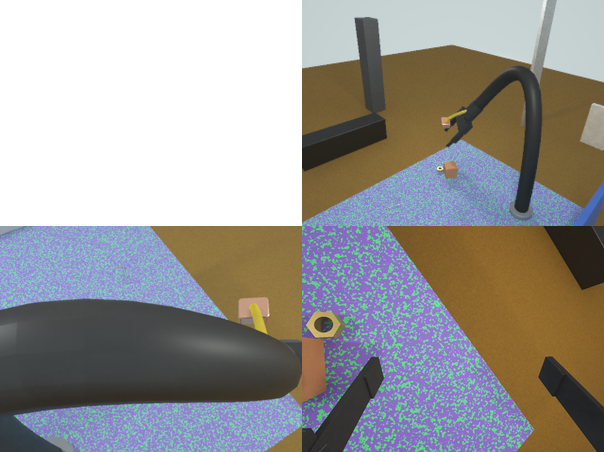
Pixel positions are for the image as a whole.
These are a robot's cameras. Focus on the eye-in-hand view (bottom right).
What is the two-direction offset between the gripper axis and the nut?
0.143 metres left / 0.002 metres up
If the hand keeps moving straight where it points, how far until the fingertips are level with the nut?
~0.077 metres
